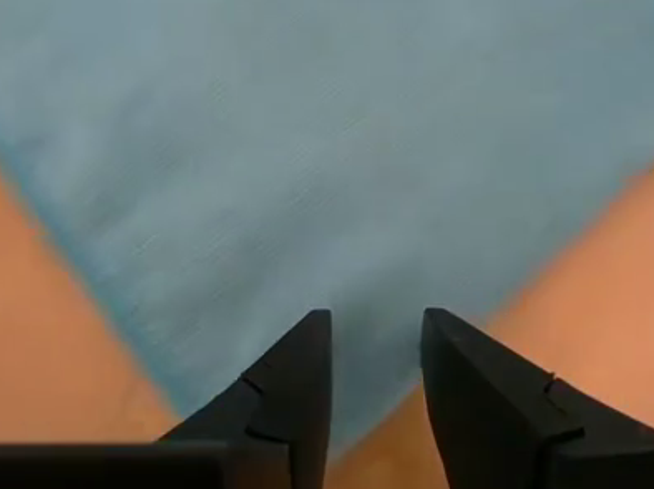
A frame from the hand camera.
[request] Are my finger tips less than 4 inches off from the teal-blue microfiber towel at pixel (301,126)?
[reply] Yes.
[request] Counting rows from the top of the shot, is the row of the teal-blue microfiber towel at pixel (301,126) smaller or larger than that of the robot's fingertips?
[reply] Smaller.
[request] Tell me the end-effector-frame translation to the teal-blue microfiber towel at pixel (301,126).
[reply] Left 0.6 inches, then up 1.5 inches, then forward 1.7 inches.
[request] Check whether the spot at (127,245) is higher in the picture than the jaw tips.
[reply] Yes.
